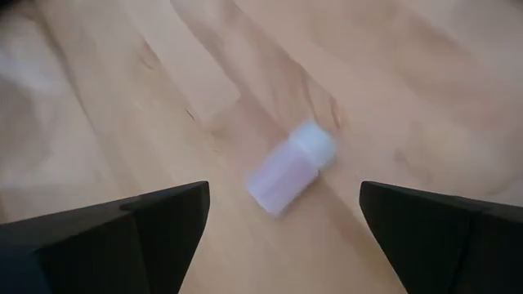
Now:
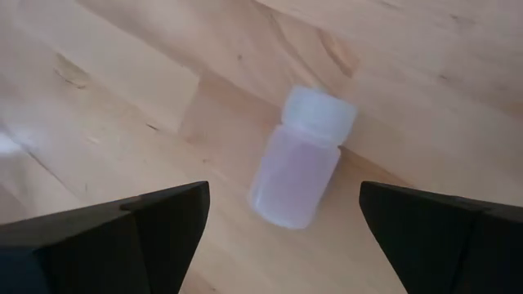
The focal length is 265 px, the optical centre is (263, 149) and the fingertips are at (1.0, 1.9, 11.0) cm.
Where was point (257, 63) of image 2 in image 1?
[284, 100]
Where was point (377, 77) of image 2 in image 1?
[356, 136]
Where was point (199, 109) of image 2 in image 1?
[230, 115]
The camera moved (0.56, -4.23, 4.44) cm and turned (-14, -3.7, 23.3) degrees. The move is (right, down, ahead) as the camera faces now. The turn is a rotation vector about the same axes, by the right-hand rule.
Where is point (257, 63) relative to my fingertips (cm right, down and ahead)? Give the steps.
In image 1: (284, 100)
Lens distortion: small
Without the rotation = (284, 100) rotated by (14, 3.7, -23.3) degrees = (267, 21)
Disparity in y = 21 - 63 = -42 px
Pixels from centre = 21 - 149 = -128 px
Depth = (focal length * move down - pixels from centre * move ahead) / disparity = (265 * (-4.23) - (-128) * 4.44) / (-42) = (-1120.95 - (-568.32)) / (-42) = -552.63 / (-42) = 13.2 cm
Right of the camera = (x - centre x) * depth / focal length = (257 - 263) * 13.2 / 265 = -0.3 cm
Down from the camera = (y - centre y) * depth / focal length = (63 - 149) * 13.2 / 265 = -4.3 cm
From the fingertips = (right, down, depth) - fingertips = (-0.3, -4.3, 13.2) - (1.0, 1.9, 11.0) = (-1.3, -6.2, 2.2) cm
Between the fingers? no
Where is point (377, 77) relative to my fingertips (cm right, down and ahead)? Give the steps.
In image 1: (356, 136)
Lens distortion: small
Without the rotation = (356, 136) rotated by (14, 3.7, -23.3) degrees = (354, 26)
Disparity in y = 26 - 77 = -51 px
Pixels from centre = 26 - 149 = -123 px
Depth = (focal length * move down - pixels from centre * move ahead) / disparity = (265 * (-4.23) - (-123) * 4.44) / (-51) = (-1120.95 - (-546.12)) / (-51) = -574.83 / (-51) = 11.3 cm
Right of the camera = (x - centre x) * depth / focal length = (377 - 263) * 11.3 / 265 = 4.9 cm
Down from the camera = (y - centre y) * depth / focal length = (77 - 149) * 11.3 / 265 = -3.1 cm
From the fingertips = (right, down, depth) - fingertips = (4.9, -3.1, 11.3) - (1.0, 1.9, 11.0) = (3.9, -5.0, 0.3) cm
Between the fingers? no
